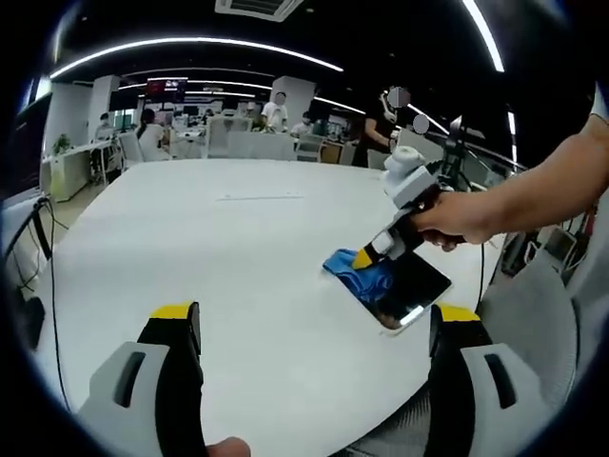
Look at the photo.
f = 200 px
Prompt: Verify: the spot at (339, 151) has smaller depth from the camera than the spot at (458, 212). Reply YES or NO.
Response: NO

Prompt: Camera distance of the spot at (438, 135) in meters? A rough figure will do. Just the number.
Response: 4.6

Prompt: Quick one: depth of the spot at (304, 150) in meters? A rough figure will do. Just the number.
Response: 3.3

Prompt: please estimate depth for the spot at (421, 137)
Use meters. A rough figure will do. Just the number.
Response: 1.2

